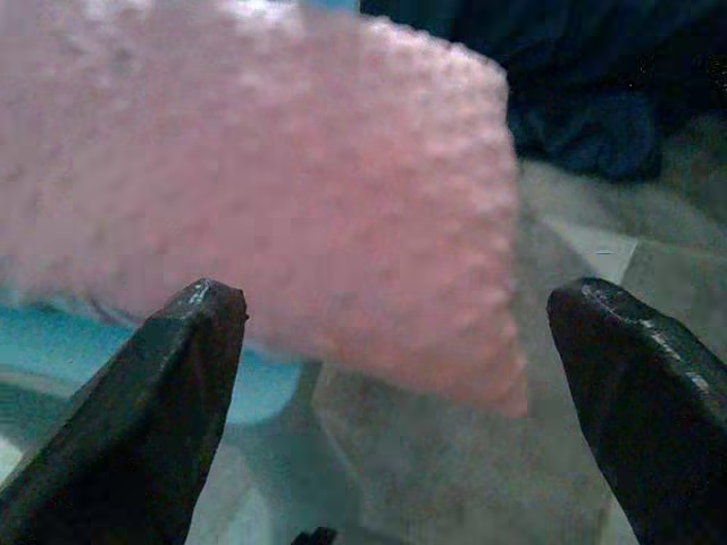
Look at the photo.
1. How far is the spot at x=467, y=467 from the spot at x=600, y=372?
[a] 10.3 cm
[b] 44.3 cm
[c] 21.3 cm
b
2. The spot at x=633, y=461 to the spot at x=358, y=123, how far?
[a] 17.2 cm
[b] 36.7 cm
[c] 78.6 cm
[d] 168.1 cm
a
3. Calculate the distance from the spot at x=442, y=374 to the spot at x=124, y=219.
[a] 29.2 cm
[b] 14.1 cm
b
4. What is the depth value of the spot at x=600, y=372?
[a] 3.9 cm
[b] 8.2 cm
b
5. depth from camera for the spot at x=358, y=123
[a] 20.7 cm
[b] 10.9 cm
a
